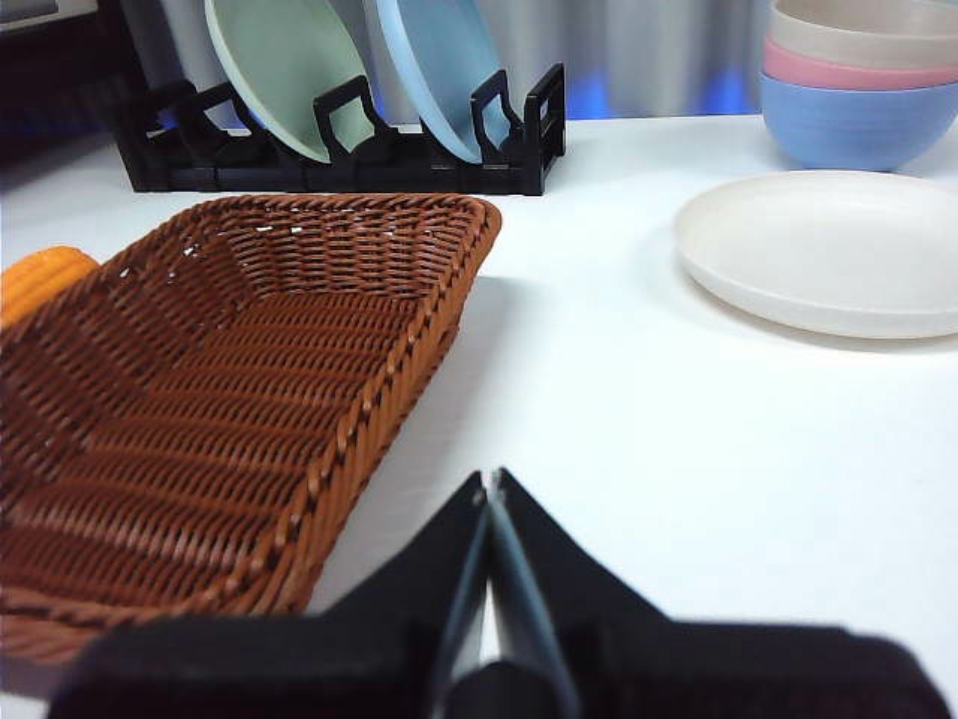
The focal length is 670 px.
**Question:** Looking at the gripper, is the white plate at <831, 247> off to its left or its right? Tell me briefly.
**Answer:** Easy: right.

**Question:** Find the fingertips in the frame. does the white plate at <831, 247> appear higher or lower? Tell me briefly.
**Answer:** The white plate at <831, 247> is higher in the frame.

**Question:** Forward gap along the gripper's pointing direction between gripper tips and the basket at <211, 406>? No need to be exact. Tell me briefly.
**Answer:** 18 centimeters more.

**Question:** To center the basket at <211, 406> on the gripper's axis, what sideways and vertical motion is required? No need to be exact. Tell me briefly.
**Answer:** You'd move 14 centimeters to the left and 7 centimeters down.

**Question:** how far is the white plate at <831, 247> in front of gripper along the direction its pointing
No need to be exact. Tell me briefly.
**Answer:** About 31 centimeters along the axis.

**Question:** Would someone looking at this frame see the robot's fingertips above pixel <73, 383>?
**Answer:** No.

